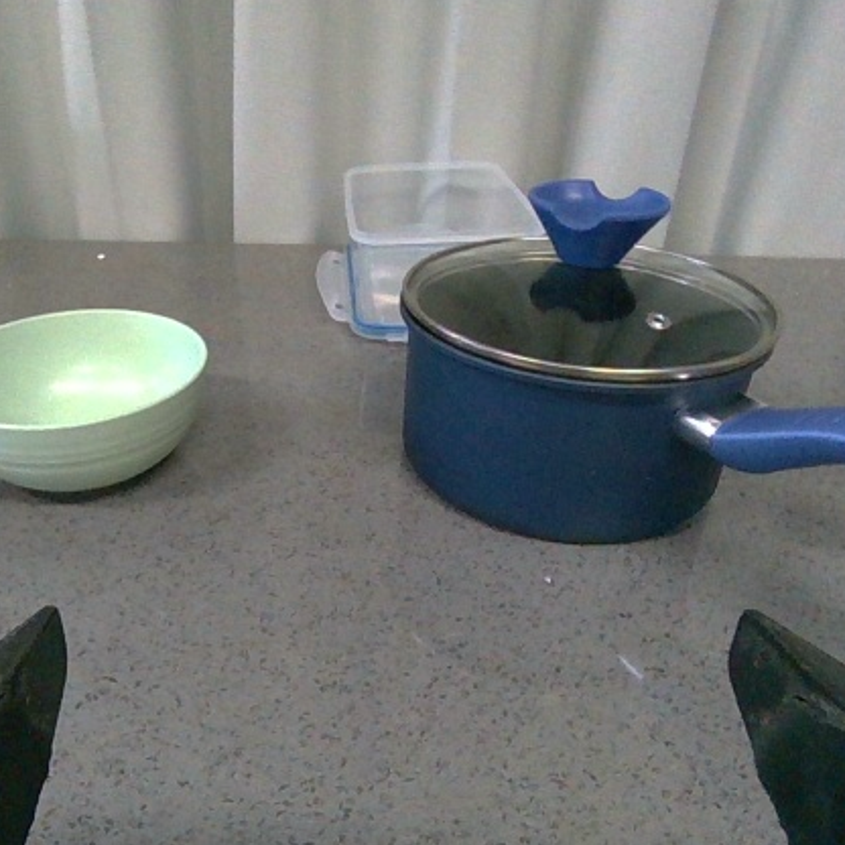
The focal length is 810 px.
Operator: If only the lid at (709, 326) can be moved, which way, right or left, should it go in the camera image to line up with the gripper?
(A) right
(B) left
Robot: (B)
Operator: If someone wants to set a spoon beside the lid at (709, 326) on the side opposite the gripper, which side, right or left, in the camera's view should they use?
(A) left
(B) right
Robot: (B)
